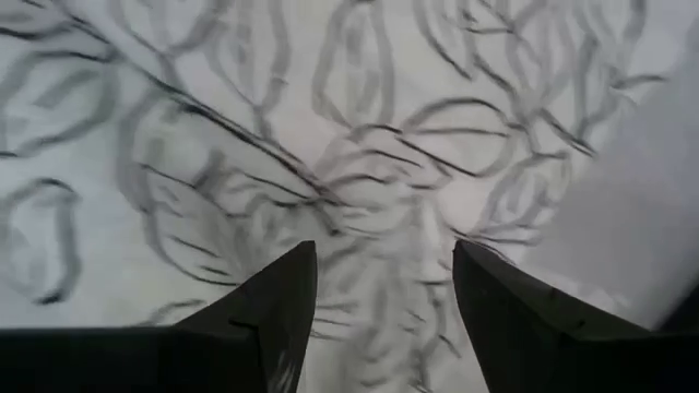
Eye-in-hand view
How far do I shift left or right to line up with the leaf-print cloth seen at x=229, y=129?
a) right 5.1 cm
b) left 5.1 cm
b

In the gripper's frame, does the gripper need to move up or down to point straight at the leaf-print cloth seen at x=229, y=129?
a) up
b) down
a

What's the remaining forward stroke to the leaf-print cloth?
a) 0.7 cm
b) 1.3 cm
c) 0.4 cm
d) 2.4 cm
d

